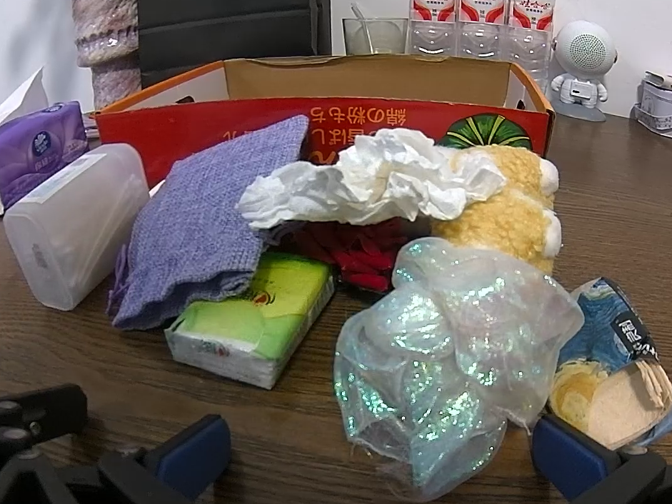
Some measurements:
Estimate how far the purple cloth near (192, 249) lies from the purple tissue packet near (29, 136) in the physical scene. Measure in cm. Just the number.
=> 31.7
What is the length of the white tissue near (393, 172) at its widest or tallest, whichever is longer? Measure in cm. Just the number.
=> 10.2
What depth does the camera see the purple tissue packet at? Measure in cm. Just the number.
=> 32.3
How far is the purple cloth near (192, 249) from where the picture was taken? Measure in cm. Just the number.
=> 19.1
